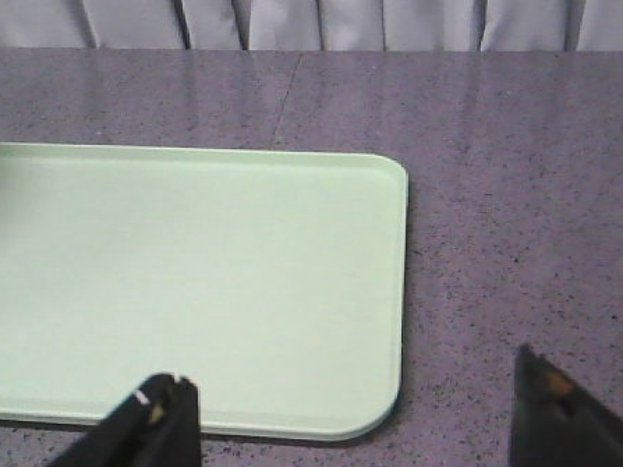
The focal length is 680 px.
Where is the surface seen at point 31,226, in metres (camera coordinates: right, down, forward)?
(-0.195, -0.005, 0.489)

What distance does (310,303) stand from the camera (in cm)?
41.5

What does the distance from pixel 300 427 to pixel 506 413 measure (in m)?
0.10

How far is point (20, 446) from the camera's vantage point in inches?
13.63

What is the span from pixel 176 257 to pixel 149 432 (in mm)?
369

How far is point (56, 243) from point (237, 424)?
0.21 metres

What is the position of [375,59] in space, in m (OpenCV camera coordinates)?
(0.067, -0.183, 0.717)

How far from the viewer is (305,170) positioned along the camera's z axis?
53.6cm

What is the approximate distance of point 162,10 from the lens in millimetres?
742

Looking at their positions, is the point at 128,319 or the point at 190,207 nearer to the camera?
the point at 128,319

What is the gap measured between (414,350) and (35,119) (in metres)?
0.43

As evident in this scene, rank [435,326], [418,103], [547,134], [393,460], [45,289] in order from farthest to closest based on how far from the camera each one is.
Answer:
[418,103], [547,134], [45,289], [435,326], [393,460]

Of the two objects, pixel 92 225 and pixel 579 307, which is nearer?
pixel 579 307

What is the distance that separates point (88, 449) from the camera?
0.290ft

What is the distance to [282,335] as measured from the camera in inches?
15.52

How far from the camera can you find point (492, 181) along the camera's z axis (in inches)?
20.34

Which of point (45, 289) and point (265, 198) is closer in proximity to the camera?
point (45, 289)

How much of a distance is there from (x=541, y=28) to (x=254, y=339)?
0.49 meters

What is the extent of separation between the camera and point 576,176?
0.52m

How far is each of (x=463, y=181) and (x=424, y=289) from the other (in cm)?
12.9

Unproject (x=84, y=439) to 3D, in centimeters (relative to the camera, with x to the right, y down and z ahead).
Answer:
(-3.0, 2.7, 9.1)

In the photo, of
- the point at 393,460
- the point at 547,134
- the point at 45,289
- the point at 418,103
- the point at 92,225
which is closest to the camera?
the point at 393,460

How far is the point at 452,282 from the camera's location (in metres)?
0.43
